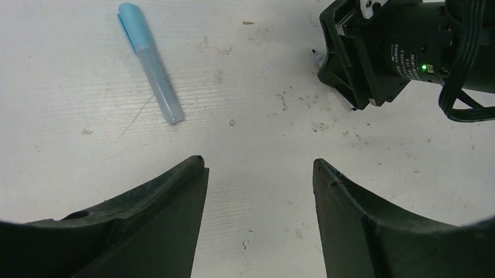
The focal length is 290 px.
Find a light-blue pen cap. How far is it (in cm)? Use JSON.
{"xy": [130, 15], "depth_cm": 26.5}
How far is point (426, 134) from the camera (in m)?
0.377
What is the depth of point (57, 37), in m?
0.264
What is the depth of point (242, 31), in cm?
31.3
